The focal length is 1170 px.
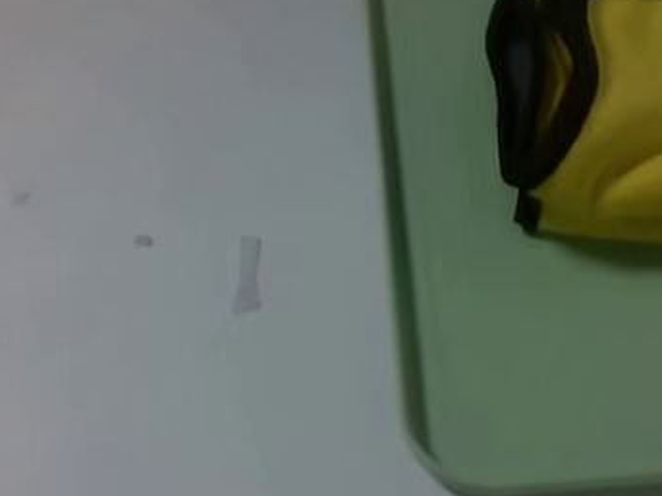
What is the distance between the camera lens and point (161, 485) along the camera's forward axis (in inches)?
16.95

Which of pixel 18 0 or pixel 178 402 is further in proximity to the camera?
pixel 18 0

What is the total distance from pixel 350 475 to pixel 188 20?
0.911ft

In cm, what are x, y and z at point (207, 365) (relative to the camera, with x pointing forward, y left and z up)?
(46.4, 4.9, -4.6)

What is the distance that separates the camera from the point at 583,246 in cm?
48.3

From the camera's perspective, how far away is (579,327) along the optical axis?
0.457 m

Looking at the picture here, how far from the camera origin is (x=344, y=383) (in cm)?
45.2

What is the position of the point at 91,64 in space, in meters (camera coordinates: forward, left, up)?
(0.588, 0.117, 0.090)

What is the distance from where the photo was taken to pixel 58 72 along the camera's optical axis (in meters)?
0.586

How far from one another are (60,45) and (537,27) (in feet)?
0.808

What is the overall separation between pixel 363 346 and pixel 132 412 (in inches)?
3.66

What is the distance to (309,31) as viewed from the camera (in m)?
0.589

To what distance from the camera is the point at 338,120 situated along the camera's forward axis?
54.6 cm

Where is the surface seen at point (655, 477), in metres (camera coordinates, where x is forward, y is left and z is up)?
(0.412, -0.115, -0.081)

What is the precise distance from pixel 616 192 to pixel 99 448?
222 mm

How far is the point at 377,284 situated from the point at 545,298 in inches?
2.69

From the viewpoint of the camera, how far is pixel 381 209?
50.7 cm

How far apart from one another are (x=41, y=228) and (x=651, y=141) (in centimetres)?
26.1

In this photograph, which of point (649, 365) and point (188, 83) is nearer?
point (649, 365)

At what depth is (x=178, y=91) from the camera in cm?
56.9
